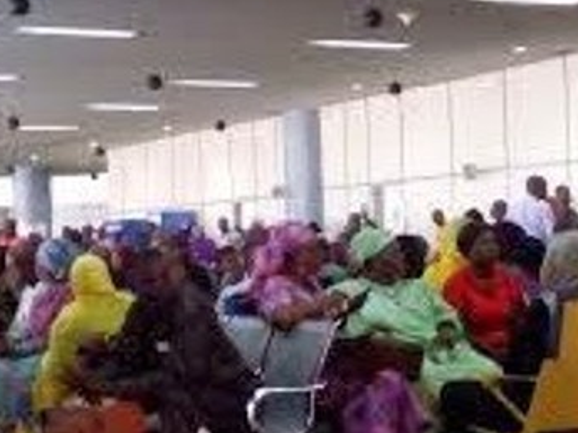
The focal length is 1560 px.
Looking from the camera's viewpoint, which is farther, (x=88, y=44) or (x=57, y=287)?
(x=88, y=44)

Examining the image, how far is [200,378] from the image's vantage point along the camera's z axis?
660 cm

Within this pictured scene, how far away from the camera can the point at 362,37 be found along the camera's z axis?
17233 millimetres

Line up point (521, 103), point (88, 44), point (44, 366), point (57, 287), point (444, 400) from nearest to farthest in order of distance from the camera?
point (444, 400) → point (44, 366) → point (57, 287) → point (88, 44) → point (521, 103)

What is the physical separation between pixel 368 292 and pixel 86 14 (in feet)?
27.2

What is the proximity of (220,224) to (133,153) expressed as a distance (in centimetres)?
956

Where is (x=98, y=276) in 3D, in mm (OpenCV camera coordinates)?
(-941, 294, 7673)

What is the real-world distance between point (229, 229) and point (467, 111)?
3927mm

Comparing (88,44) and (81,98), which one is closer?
(88,44)

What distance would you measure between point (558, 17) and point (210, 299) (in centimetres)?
1016

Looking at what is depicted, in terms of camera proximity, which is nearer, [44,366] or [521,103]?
[44,366]

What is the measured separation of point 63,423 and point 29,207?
105 ft

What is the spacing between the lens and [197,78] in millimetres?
20854

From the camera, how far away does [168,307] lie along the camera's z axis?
6869 millimetres

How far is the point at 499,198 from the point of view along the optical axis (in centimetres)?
2106

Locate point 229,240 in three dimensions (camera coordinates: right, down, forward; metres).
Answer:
(-0.61, 0.25, 15.88)

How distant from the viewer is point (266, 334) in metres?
7.10

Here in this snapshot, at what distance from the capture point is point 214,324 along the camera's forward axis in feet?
21.9

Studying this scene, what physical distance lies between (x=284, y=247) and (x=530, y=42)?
11.5 m

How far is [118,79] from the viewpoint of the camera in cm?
2052

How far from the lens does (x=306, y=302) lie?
691 cm

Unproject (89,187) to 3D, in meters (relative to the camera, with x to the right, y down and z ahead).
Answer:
(-5.23, -0.77, 40.86)

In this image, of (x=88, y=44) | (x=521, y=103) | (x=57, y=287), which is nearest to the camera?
(x=57, y=287)
